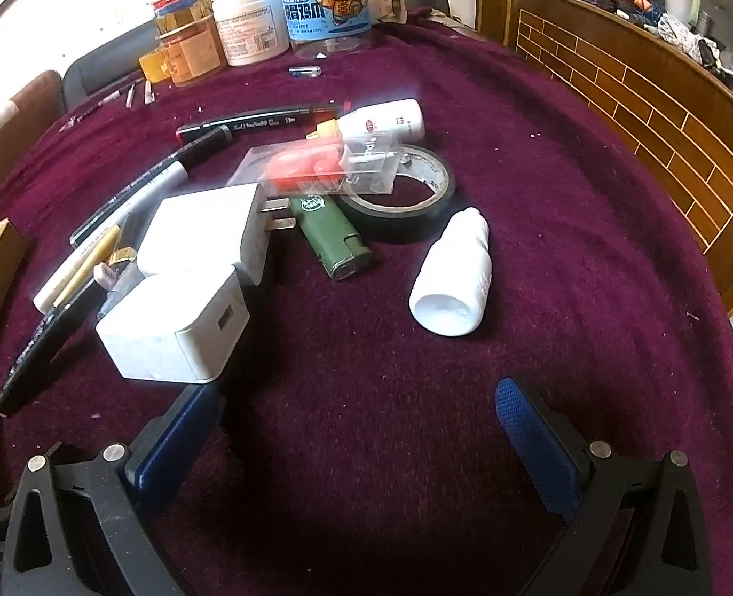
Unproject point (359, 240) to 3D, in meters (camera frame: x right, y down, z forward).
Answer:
(-0.003, -0.025, 0.140)

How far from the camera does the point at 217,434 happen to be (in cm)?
10.9

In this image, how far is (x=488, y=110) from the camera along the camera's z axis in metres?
0.214

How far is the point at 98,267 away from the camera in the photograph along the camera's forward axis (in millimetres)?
120

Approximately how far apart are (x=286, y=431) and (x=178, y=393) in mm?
51

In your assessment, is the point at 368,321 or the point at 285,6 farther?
the point at 285,6

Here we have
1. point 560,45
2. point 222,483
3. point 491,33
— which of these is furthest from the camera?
point 491,33

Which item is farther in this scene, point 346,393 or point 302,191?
point 302,191

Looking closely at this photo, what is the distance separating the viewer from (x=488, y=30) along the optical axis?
40.13 inches

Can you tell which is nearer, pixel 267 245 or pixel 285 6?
pixel 267 245

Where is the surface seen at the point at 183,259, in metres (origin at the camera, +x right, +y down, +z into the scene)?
(-0.077, -0.016, 0.123)

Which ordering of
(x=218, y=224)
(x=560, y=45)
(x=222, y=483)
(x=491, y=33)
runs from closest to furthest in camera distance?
(x=222, y=483), (x=218, y=224), (x=560, y=45), (x=491, y=33)

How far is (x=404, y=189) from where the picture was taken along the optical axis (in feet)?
0.553

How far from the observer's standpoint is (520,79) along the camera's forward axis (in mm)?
202

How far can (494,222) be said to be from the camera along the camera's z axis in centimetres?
15.5

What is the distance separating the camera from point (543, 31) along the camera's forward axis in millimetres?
671

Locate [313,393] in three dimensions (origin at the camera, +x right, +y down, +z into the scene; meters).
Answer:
(-0.019, 0.035, 0.117)

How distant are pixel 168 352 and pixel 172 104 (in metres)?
0.338

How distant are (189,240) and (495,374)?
0.449ft

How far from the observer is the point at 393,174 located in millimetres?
139

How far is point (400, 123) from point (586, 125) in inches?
5.38

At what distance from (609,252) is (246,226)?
18.2cm

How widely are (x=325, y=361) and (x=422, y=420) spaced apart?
0.139 ft
